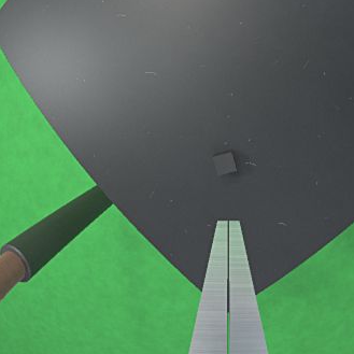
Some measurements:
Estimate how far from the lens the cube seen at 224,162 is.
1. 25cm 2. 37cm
2
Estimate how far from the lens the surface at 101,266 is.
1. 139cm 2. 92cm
1
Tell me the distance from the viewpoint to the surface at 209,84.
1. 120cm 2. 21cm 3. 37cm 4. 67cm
3
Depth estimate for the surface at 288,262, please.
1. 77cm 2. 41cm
2
